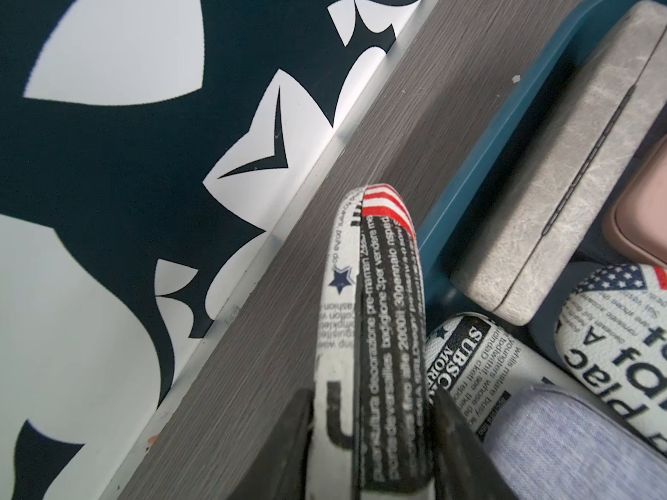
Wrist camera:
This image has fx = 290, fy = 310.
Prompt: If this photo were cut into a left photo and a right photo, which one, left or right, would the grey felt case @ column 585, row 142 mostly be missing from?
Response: left

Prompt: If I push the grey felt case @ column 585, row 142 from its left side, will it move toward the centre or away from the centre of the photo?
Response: away from the centre

